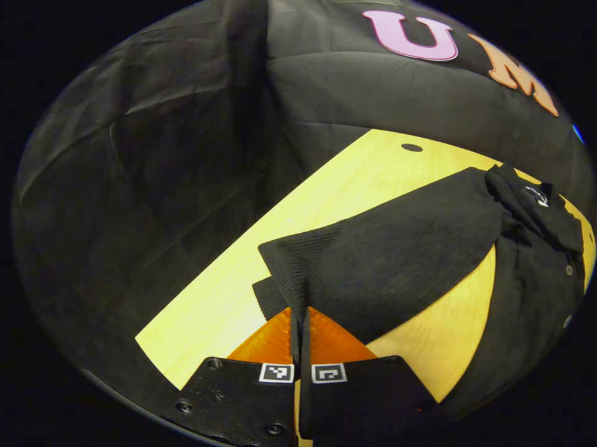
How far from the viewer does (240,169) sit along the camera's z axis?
608mm

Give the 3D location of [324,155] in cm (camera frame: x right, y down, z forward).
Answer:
(10.9, -32.3, 77.4)

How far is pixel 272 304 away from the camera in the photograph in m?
0.163

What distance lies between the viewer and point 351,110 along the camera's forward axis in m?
0.581

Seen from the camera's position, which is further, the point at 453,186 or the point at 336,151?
the point at 336,151

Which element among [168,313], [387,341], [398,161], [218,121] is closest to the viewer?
[387,341]

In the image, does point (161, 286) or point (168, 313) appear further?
point (161, 286)

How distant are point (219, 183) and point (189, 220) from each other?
154 mm

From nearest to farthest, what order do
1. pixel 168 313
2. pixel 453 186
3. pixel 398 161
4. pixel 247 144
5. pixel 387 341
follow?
pixel 387 341 → pixel 168 313 → pixel 453 186 → pixel 398 161 → pixel 247 144

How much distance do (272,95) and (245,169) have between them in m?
0.415

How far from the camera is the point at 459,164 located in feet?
1.131

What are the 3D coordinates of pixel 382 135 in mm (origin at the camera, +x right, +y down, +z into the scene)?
(250, -302, 498)

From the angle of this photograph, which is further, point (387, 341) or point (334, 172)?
point (334, 172)

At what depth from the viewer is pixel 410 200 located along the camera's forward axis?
0.802ft

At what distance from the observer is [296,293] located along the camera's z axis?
0.159 metres

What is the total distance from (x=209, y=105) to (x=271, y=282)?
548 mm

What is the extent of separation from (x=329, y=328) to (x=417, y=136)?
697 millimetres

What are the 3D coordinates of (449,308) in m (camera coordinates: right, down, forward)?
(0.141, 0.091, 0.127)

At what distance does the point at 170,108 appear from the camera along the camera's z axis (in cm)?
31.7

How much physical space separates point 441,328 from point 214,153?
2.047 feet

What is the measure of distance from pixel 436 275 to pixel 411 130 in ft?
1.975

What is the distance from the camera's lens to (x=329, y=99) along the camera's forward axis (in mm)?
588

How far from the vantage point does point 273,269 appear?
187 millimetres
